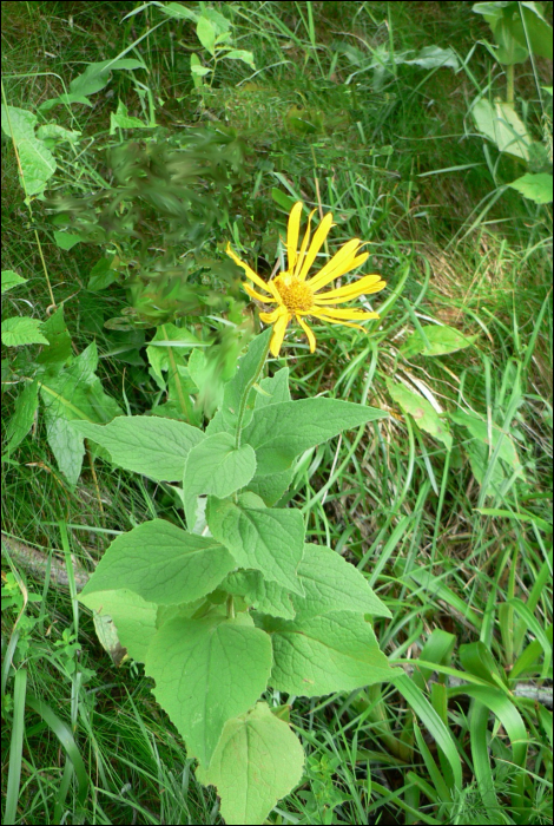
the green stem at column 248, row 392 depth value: 51.5 cm
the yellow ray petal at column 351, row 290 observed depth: 49.7 cm
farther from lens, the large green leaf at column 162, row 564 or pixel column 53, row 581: Pixel column 53, row 581
